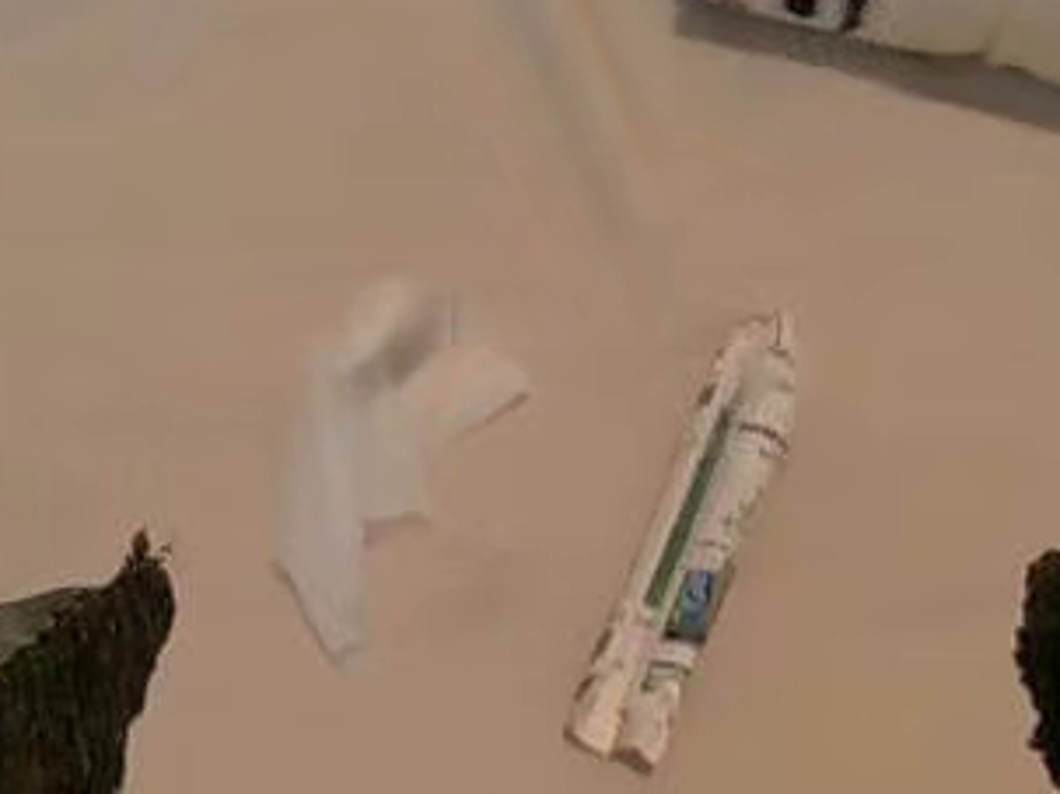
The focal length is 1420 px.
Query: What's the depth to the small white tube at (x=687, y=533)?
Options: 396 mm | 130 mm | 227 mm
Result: 396 mm
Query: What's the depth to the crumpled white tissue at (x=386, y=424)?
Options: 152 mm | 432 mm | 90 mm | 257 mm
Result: 432 mm
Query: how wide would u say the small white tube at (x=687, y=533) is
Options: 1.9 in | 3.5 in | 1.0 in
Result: 1.0 in
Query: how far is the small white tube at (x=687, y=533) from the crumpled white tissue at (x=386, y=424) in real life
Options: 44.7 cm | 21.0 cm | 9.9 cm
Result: 9.9 cm
